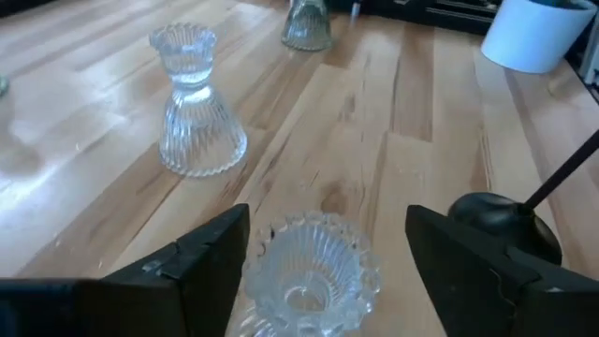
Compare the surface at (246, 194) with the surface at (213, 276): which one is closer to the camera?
The surface at (213, 276)

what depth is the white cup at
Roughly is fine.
37 centimeters

